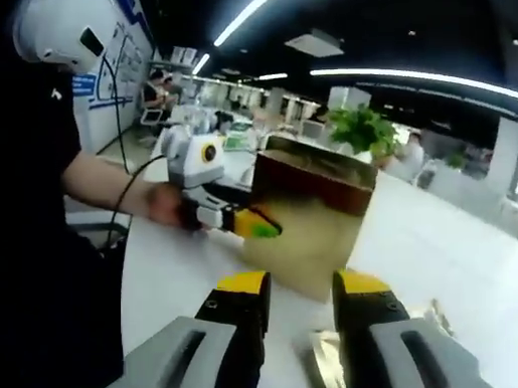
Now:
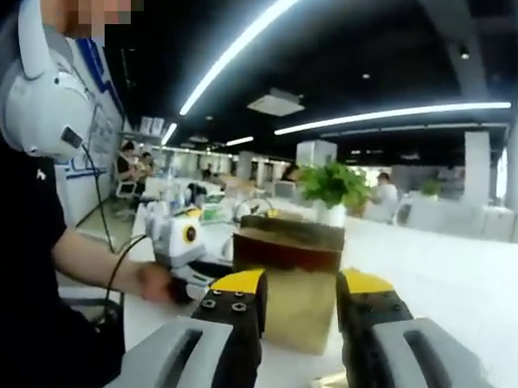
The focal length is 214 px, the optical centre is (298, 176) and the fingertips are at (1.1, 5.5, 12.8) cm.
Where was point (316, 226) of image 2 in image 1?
[347, 158]
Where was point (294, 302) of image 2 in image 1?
[307, 241]
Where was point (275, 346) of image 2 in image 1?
[280, 287]
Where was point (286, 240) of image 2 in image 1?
[313, 167]
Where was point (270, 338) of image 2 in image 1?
[277, 278]
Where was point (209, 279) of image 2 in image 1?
[223, 203]
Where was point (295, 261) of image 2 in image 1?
[318, 193]
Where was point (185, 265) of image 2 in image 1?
[199, 186]
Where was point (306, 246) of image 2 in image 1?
[334, 178]
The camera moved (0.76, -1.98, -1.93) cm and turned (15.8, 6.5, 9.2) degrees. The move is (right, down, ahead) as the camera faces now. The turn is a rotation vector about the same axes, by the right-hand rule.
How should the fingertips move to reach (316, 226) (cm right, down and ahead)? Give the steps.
In image 1: (347, 158)
Lens distortion: small
Corrected for the turn = (347, 158) rotated by (-15.8, -6.5, -9.2) degrees = (324, 211)
Shift in y = 211 - 226 = -15 px
Pixels from centre = 211 - 176 = 35 px
Depth = (focal length * move down - pixels from centre * move ahead) / shift = (214 * (-1.98) - 35 * (-1.93)) / (-15) = (-423.72 - (-67.55)) / (-15) = -356.17 / (-15) = 23.7 cm
Right of the camera ~ 2.0 cm
Down from the camera ~ 5.7 cm
Offset = (right, down, depth) - fingertips = (2.0, 5.7, 23.7) - (1.1, 5.5, 12.8) = (0.9, 0.2, 10.9) cm
If I closed now, would that point be between the fingertips? no
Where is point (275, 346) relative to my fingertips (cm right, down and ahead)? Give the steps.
In image 1: (280, 287)
Lens distortion: too large to triangulate
Depth ~ 21.3 cm
Right of the camera ~ -3.1 cm
Down from the camera ~ 22.3 cm
Offset = (right, down, depth) - fingertips = (-3.1, 22.3, 21.3) - (1.1, 5.5, 12.8) = (-4.2, 16.8, 8.5) cm
If I closed now, would that point be between the fingertips? no
